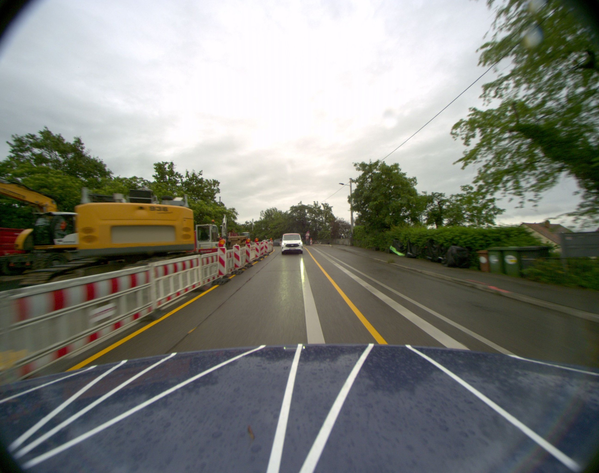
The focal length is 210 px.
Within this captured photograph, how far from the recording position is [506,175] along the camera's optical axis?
9572 mm

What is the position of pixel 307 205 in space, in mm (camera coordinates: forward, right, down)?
(51908, 1669, -8142)

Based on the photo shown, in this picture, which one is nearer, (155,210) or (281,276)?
(155,210)

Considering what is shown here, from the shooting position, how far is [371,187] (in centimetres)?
2126

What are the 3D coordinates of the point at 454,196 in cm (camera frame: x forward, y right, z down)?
(1864, 1367, -371)

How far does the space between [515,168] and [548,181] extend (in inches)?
66.2

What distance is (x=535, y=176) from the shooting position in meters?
9.79

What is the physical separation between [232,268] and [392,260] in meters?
9.47

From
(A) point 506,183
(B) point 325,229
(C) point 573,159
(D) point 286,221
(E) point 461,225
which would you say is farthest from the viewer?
(D) point 286,221

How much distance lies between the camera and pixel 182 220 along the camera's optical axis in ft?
23.4

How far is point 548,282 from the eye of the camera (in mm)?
5874

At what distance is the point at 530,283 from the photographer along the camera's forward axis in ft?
20.8

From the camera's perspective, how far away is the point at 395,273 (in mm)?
9275

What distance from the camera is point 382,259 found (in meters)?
13.9

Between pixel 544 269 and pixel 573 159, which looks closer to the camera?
pixel 544 269

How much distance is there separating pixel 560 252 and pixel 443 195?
42.9 feet

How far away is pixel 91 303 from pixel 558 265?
11.8 m

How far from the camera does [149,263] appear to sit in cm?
661

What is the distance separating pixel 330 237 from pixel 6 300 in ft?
132

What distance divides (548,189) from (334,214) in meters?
43.0

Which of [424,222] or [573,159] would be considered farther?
[424,222]

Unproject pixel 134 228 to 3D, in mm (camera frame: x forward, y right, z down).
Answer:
(6142, -4859, -297)

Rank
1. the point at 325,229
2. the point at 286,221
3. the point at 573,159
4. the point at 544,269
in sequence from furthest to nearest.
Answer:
1. the point at 286,221
2. the point at 325,229
3. the point at 573,159
4. the point at 544,269
